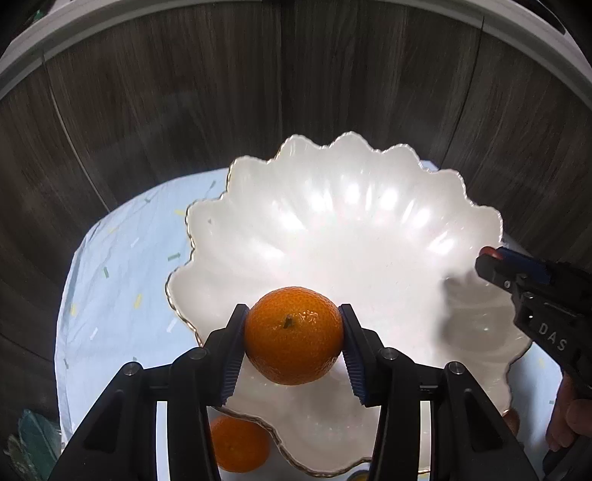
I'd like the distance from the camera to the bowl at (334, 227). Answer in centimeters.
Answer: That's 23 cm.
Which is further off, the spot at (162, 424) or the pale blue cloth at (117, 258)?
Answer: That would be the pale blue cloth at (117, 258).
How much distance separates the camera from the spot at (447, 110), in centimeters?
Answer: 27 cm, roughly.
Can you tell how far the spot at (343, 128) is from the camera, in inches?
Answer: It's 17 in away.
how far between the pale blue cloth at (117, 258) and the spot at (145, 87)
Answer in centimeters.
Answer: I get 26 cm.
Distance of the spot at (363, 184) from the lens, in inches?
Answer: Close to 9 in.
